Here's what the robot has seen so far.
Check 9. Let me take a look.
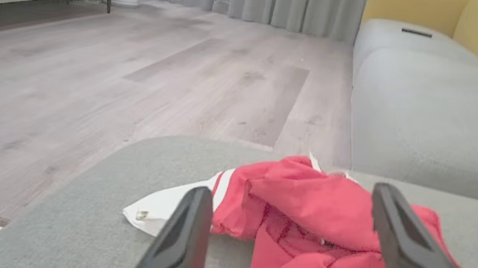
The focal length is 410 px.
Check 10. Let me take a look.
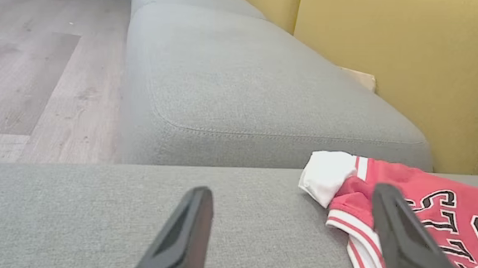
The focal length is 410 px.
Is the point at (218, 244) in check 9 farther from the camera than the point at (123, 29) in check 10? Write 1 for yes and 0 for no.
0
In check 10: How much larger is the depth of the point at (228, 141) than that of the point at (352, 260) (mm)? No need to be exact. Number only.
335
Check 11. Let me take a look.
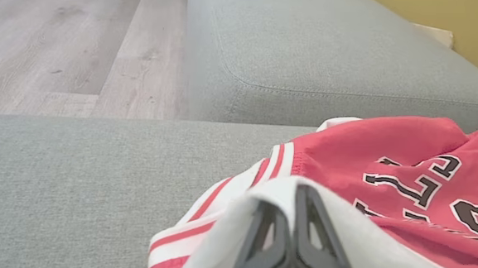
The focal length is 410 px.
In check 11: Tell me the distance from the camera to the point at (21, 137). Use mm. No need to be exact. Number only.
347
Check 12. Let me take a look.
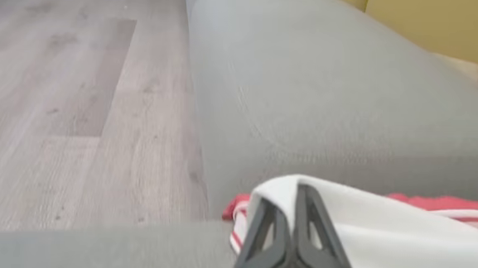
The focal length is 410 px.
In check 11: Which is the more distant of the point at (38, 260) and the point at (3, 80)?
point at (3, 80)
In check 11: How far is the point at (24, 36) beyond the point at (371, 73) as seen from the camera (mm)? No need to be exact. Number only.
916
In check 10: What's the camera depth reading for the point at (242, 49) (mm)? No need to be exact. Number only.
980
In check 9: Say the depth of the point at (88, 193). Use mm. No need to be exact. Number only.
393
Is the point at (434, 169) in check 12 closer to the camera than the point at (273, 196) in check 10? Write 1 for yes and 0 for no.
0
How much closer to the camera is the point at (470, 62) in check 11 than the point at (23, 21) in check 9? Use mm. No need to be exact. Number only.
1673
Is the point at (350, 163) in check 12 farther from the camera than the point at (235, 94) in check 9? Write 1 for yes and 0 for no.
0
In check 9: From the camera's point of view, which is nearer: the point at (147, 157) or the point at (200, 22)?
point at (147, 157)
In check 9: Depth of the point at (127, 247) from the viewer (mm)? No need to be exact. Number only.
317
